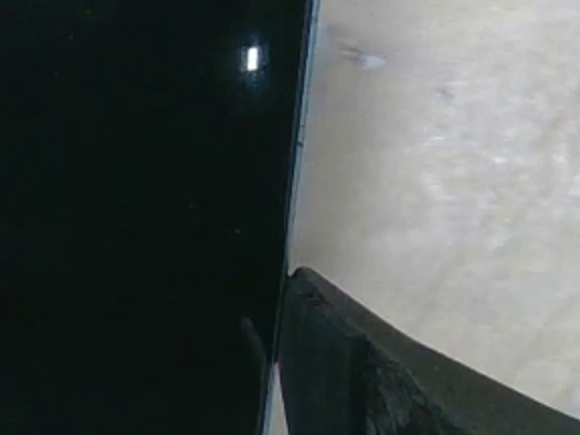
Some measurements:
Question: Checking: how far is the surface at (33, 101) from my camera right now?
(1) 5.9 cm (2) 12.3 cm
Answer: 2

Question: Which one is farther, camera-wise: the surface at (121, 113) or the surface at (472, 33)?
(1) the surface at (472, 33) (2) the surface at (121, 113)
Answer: 1

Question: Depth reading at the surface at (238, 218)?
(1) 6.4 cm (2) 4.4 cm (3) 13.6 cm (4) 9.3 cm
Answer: 3

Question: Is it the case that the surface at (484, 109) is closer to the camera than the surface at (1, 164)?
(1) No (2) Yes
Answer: 1

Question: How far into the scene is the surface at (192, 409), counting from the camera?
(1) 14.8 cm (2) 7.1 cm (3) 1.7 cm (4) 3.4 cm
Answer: 1

